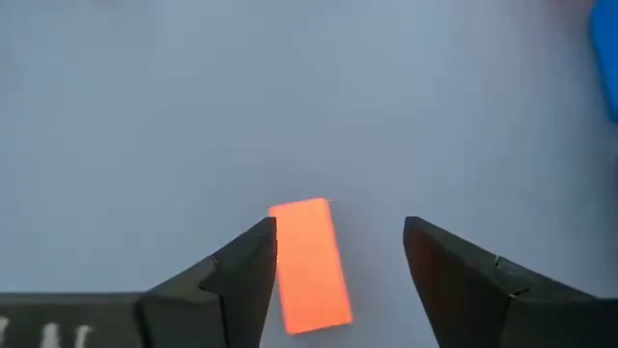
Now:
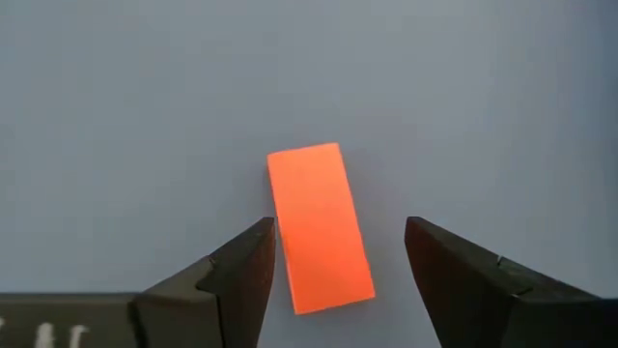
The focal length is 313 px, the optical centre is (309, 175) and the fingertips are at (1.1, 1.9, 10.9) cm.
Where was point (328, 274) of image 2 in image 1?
[311, 302]
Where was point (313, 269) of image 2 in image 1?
[299, 297]
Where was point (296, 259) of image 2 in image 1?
[289, 292]
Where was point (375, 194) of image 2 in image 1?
[357, 241]
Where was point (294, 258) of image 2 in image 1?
[286, 291]
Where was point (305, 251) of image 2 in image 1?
[296, 286]
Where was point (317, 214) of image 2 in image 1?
[306, 256]
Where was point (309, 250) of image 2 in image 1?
[298, 283]
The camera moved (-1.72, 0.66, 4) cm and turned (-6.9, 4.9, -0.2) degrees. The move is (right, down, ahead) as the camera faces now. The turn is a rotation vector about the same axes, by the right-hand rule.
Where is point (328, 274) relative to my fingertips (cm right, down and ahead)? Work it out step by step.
Same point in image 1: (311, 302)
Lens distortion: small
With the camera's turn undone = (311, 302) rotated by (6.9, -4.9, 0.2) degrees = (284, 260)
Disparity in x = 284 - 328 = -44 px
Pixels from centre = 284 - 309 = -25 px
Depth = (focal length × move right - pixels from centre × move ahead) / disparity = (313 × (-1.72) - (-25) × 4) / (-44) = (-538.36 - (-100)) / (-44) = -438.36 / (-44) = 10.0 cm
Right of the camera = (x - centre x) × depth / focal length = (328 - 309) × 10.0 / 313 = 0.6 cm
Down from the camera = (y - centre y) × depth / focal length = (274 - 175) × 10.0 / 313 = 3.2 cm
Offset = (right, down, depth) - fingertips = (0.6, 3.2, 10.0) - (1.1, 1.9, 10.9) = (-0.5, 1.3, -0.9) cm
Between the fingers? yes
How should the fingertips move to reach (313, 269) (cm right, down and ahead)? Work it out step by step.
Same point in image 1: (299, 297)
Lens distortion: small
With the camera's turn undone = (299, 297) rotated by (6.9, -4.9, 0.2) degrees = (273, 256)
Disparity in x = 273 - 313 = -40 px
Pixels from centre = 273 - 309 = -36 px
Depth = (focal length × move right - pixels from centre × move ahead) / disparity = (313 × (-1.72) - (-36) × 4) / (-40) = (-538.36 - (-144)) / (-40) = -394.36 / (-40) = 9.9 cm
Right of the camera = (x - centre x) × depth / focal length = (313 - 309) × 9.9 / 313 = 0.1 cm
Down from the camera = (y - centre y) × depth / focal length = (269 - 175) × 9.9 / 313 = 3.0 cm
Offset = (right, down, depth) - fingertips = (0.1, 3.0, 9.9) - (1.1, 1.9, 10.9) = (-1.0, 1.1, -1.0) cm
Between the fingers? yes
